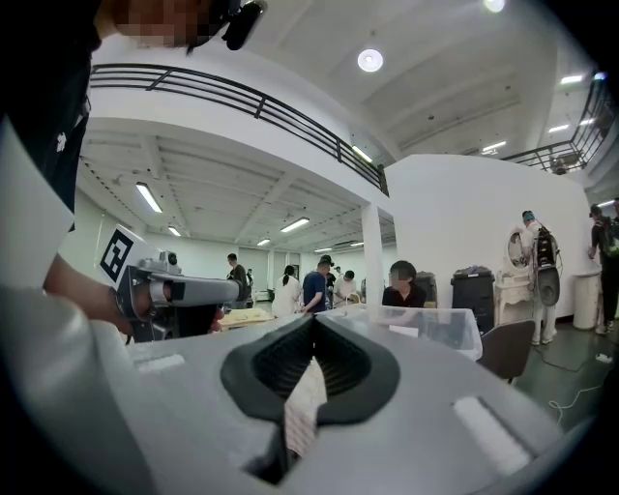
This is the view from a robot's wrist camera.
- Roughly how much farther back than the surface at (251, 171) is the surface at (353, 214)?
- Around 4 feet deeper.
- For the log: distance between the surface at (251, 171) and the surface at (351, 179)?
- I get 5 feet.
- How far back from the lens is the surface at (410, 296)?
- I'd say 4 feet.
